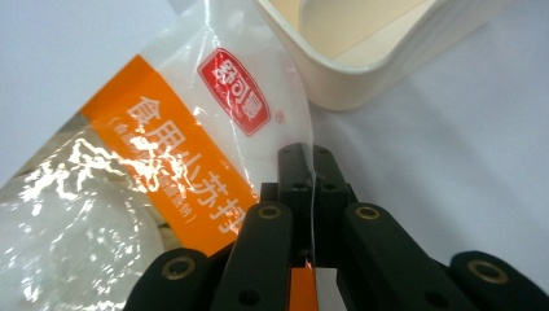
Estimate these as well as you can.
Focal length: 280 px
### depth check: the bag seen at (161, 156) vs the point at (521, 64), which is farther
The farther one is the point at (521, 64).

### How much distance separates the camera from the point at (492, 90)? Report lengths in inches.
It's 6.0 inches away.

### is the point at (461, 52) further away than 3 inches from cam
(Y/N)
Y

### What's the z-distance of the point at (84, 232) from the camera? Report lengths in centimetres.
10.3 centimetres from the camera.

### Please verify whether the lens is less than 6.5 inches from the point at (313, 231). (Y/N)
Y

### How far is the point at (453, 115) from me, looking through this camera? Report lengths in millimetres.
Looks like 148 millimetres.

